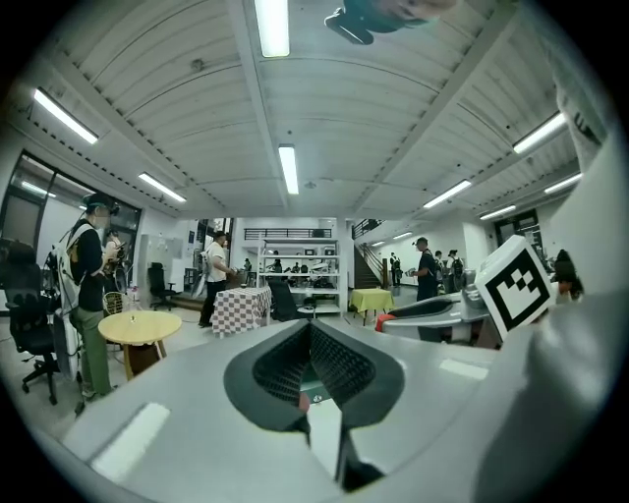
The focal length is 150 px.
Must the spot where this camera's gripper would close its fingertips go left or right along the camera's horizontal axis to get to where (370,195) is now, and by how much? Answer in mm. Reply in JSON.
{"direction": "right", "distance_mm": 1281}

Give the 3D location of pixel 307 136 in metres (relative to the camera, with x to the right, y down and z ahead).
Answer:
(-0.054, -1.547, 1.739)

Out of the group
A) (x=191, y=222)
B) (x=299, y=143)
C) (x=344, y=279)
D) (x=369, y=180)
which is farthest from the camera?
(x=191, y=222)

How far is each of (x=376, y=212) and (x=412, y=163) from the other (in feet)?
7.175

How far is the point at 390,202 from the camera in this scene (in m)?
3.674

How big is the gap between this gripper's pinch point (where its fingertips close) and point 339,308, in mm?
3675

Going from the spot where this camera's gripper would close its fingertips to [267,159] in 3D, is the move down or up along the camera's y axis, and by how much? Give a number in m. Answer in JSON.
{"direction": "up", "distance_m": 1.540}

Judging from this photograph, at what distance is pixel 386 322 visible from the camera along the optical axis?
0.159 m

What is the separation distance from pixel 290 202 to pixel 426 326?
405.3 cm

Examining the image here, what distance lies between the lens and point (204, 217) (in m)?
3.924

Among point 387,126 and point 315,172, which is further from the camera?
point 315,172

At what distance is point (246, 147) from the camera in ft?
6.168

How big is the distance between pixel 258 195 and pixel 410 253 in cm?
557.9

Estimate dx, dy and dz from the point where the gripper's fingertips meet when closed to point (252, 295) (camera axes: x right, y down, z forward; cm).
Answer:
(-80.9, 57.2, 178.4)

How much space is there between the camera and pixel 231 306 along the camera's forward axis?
6.089 ft

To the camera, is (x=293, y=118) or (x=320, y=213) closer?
(x=293, y=118)

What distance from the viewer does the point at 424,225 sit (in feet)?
15.674

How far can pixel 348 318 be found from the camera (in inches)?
121.82

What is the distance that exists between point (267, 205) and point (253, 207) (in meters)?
0.440

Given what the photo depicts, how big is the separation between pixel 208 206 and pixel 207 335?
342.4 centimetres

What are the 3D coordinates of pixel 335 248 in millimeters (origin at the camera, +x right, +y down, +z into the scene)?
(670, -34, 4027)

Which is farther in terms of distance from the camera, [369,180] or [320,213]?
[320,213]

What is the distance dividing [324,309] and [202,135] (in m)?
4.013

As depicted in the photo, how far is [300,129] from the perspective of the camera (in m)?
1.624

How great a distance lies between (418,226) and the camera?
507.7 cm

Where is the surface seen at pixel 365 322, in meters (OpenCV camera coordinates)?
(1.063, 1.451, 2.660)

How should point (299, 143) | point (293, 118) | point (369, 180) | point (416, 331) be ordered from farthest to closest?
1. point (369, 180)
2. point (299, 143)
3. point (293, 118)
4. point (416, 331)
